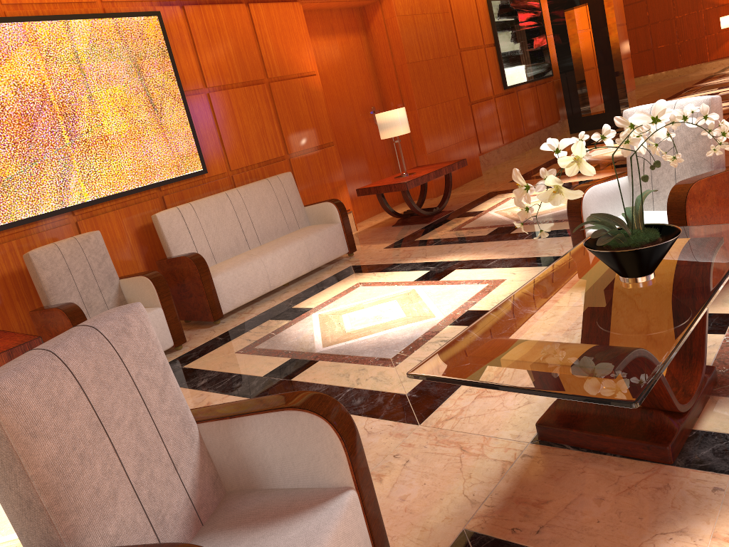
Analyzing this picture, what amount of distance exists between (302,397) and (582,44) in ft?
43.6

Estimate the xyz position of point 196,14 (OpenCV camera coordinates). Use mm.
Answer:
(-1565, -2171, 5863)

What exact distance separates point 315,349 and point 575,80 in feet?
31.5

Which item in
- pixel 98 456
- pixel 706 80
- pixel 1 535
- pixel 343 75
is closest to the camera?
pixel 98 456

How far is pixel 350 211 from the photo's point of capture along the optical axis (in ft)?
24.3

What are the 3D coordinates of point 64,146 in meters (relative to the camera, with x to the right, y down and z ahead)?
(-2.29, -0.78, 4.82)

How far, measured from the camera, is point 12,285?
14.9ft

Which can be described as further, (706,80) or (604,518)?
(706,80)

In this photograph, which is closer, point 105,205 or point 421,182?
point 105,205

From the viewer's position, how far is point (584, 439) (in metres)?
2.21

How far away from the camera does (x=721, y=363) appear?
256cm

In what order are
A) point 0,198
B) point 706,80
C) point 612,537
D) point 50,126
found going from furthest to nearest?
point 706,80 > point 50,126 > point 0,198 > point 612,537

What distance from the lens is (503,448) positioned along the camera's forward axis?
7.71ft

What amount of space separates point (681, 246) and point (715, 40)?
21.1 m

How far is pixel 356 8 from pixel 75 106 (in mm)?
4443

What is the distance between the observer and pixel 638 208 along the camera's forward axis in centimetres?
235

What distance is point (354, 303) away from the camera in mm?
4646

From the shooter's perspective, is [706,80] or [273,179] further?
[706,80]

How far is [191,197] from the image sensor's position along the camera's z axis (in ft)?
18.8

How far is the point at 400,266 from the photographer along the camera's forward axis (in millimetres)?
5352

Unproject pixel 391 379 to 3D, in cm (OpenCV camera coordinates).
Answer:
(14, 66, 319)

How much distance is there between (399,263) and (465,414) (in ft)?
9.40

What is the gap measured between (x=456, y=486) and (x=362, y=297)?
2.60 meters
